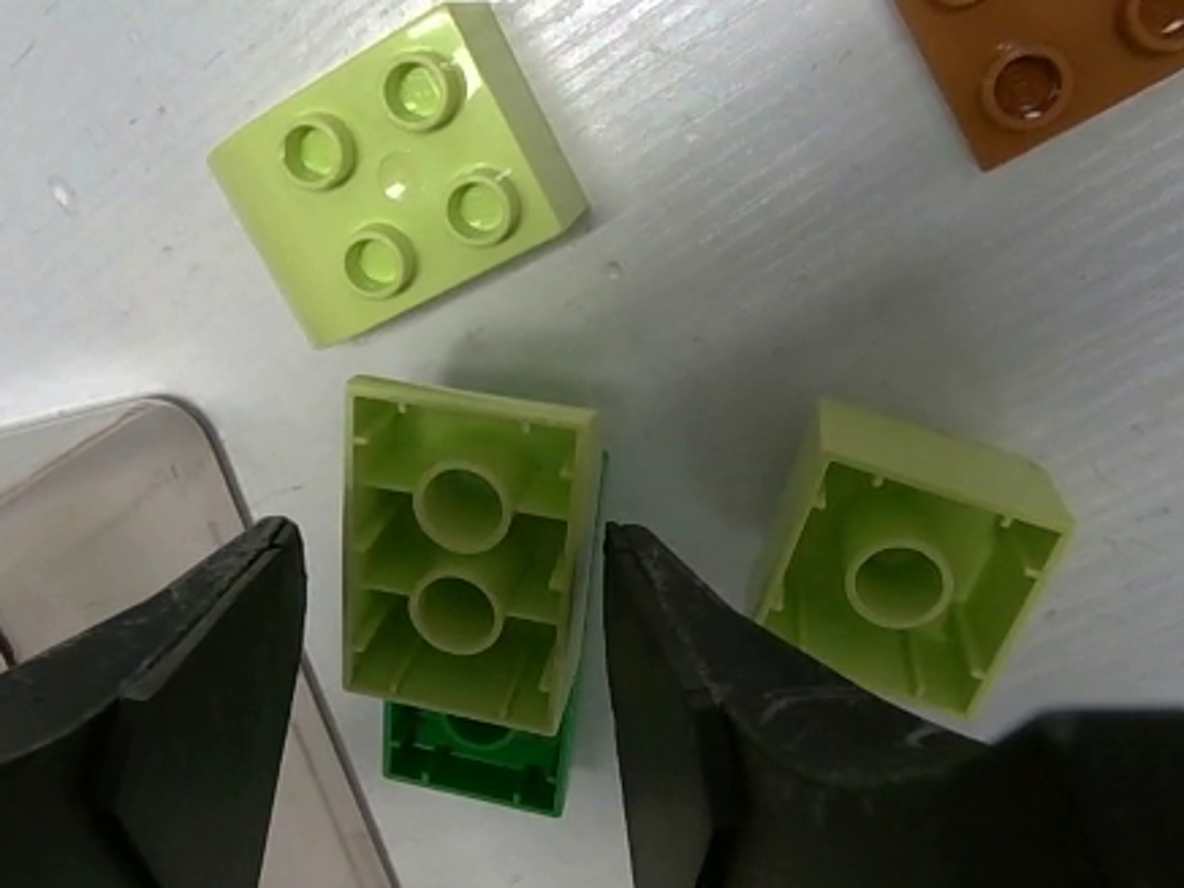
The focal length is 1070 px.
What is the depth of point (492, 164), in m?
0.134
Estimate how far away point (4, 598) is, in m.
0.130
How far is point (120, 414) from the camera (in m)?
0.173
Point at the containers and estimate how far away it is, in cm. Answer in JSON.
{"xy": [44, 517], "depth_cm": 14.3}
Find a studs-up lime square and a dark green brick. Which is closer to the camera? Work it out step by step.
Studs-up lime square: at (403, 172), depth: about 13.7 cm
Dark green brick: at (484, 759), depth: about 18.2 cm
Depths: 13.7 < 18.2
Closer to the camera: studs-up lime square
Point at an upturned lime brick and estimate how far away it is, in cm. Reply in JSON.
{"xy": [471, 517], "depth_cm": 14.3}
